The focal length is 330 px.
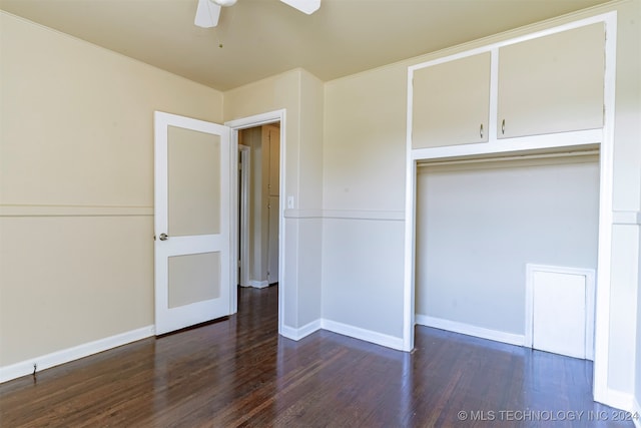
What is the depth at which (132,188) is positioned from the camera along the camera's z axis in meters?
2.98

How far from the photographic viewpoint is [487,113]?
2506mm

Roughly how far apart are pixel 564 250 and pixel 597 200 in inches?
18.2

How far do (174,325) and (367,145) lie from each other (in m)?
2.53

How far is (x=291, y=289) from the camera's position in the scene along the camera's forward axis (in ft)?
10.4

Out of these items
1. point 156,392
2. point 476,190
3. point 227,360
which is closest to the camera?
point 156,392

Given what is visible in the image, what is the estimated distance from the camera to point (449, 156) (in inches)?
107

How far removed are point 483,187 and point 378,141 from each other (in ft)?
3.64

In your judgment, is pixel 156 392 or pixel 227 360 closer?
pixel 156 392

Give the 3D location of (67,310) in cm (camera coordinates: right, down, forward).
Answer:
(-197, 75, 258)

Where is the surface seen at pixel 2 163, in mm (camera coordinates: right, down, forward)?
(-2178, -343, 2270)

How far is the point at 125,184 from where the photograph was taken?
2.93 metres

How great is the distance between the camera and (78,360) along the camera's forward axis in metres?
2.61

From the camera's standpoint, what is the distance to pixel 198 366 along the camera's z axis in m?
2.55

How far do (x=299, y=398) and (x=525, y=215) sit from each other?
7.99 ft

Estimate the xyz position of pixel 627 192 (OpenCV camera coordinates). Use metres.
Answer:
(1.88, -0.13, 2.03)

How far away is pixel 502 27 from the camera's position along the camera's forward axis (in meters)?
2.37

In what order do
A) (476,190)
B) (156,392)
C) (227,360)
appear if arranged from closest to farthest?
(156,392) → (227,360) → (476,190)

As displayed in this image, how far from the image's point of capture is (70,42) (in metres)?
2.57

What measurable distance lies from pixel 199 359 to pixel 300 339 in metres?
0.91

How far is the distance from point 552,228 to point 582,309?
2.29ft

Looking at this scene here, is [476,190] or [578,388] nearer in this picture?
[578,388]

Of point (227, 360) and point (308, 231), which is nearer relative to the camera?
point (227, 360)
